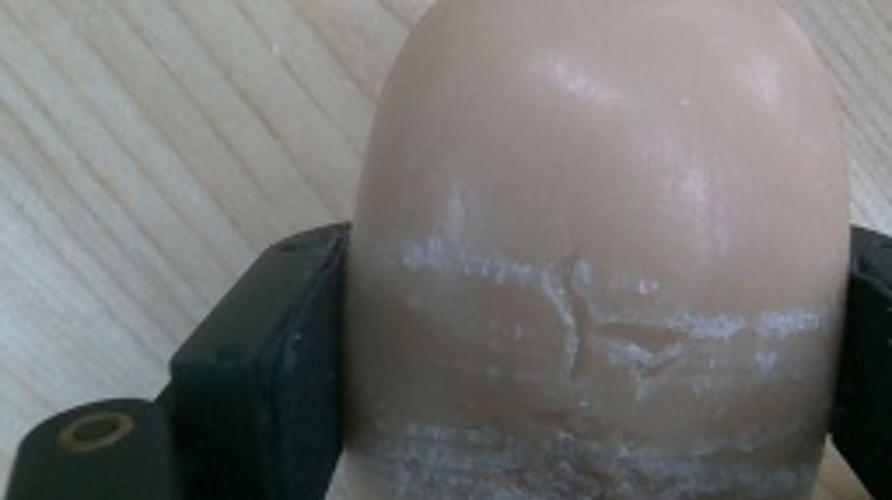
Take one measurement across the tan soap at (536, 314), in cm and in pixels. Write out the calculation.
Real size ≈ 5.5 cm
Edge pixels: (348, 314), (841, 314)
Size in the image = 841 - 348 = 493 px
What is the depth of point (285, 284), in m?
0.08
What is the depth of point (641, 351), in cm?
7.6
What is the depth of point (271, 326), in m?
0.07
